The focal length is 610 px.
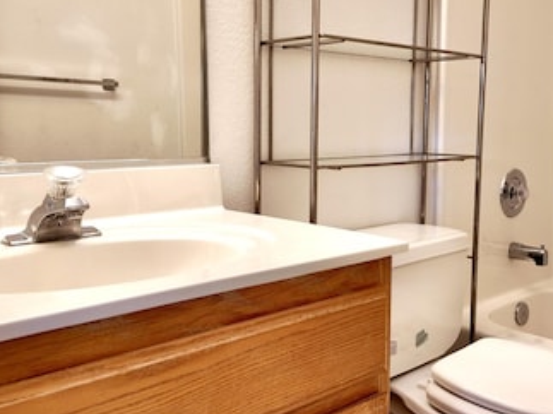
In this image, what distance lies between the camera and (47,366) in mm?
625

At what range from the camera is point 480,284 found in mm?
1835

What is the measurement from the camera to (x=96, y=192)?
1.16 metres

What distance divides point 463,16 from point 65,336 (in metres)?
1.47

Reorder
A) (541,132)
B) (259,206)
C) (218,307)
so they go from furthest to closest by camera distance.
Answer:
(541,132) > (259,206) > (218,307)

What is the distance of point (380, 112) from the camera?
63.5 inches

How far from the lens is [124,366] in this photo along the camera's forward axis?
67 cm

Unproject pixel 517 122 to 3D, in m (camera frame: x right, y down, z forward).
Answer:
(0.80, -0.28, 1.95)

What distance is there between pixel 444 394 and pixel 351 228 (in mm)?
519

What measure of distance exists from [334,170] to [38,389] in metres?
0.97

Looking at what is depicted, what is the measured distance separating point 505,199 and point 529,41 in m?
0.54

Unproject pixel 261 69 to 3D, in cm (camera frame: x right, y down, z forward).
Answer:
(-3, -31, 137)

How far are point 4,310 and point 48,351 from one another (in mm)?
58

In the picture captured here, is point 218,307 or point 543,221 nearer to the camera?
point 218,307

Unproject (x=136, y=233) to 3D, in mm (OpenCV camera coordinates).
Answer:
(-237, 45, 1082)

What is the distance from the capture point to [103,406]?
65 cm

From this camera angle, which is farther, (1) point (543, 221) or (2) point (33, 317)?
(1) point (543, 221)

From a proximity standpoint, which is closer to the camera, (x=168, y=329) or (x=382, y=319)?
(x=168, y=329)

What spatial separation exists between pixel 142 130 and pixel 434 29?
2.91 ft

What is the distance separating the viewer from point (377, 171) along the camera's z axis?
161cm

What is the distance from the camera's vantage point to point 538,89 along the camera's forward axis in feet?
6.61

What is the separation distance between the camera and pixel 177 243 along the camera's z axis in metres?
1.05

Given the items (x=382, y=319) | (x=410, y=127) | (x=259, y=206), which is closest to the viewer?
(x=382, y=319)
